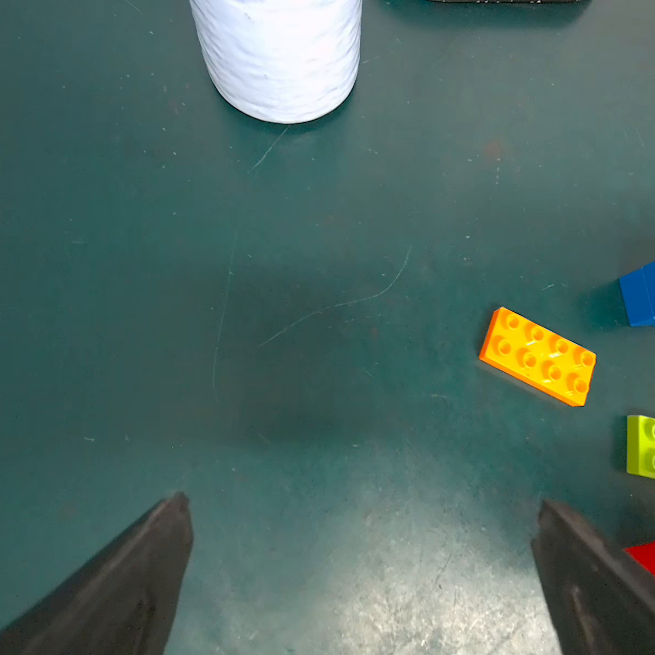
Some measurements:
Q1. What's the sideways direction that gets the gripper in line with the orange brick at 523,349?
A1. right

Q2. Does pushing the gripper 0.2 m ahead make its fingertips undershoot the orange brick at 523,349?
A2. no

